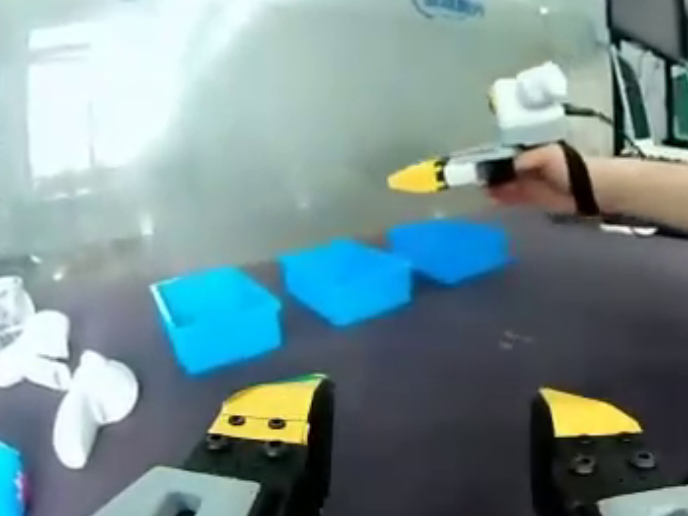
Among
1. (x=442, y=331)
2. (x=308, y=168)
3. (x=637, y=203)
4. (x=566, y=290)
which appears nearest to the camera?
(x=637, y=203)

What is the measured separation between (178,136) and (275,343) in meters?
0.41

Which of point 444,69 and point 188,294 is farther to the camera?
point 444,69

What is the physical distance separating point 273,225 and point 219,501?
2.365 feet

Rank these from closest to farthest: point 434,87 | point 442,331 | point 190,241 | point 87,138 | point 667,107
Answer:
point 442,331
point 87,138
point 190,241
point 434,87
point 667,107

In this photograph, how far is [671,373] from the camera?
271mm

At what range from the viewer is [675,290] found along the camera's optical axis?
0.41m

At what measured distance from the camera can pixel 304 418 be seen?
3.51 inches

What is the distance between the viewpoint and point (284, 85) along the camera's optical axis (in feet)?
2.33

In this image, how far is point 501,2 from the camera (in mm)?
901

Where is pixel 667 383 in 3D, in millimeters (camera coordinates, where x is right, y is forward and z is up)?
(259, 261, -116)

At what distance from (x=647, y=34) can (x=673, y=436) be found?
887 mm

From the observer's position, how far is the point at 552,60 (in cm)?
103.7

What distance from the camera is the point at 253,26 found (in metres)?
0.65

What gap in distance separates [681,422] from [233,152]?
28.19 inches

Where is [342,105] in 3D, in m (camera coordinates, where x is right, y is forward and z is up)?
(-0.011, 0.772, 0.292)

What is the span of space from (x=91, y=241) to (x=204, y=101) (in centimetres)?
30.3

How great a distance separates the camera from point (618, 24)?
0.58 metres

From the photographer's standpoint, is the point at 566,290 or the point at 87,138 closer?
the point at 566,290

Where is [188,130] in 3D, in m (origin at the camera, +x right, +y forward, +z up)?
(-0.271, 0.651, 0.201)

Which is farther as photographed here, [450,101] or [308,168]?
[450,101]

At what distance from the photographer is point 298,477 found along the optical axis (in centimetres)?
7.3

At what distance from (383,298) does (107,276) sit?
0.48m
